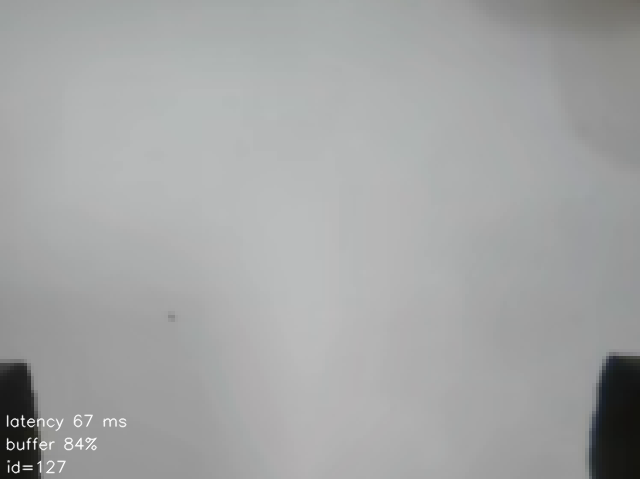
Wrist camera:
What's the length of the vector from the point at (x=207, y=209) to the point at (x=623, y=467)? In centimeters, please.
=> 22.8 centimetres
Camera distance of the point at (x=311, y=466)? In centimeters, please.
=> 30.5 centimetres
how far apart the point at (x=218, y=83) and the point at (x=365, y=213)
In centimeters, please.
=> 7.6 centimetres
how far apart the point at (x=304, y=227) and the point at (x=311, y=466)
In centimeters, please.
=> 8.8 centimetres
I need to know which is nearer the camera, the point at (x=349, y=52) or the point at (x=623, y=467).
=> The point at (x=623, y=467)
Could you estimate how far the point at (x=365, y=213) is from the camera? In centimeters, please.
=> 32.8 centimetres
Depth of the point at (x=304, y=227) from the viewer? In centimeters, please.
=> 32.5 centimetres
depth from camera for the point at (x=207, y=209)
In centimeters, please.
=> 32.3 centimetres
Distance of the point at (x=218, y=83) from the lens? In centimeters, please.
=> 33.5 centimetres
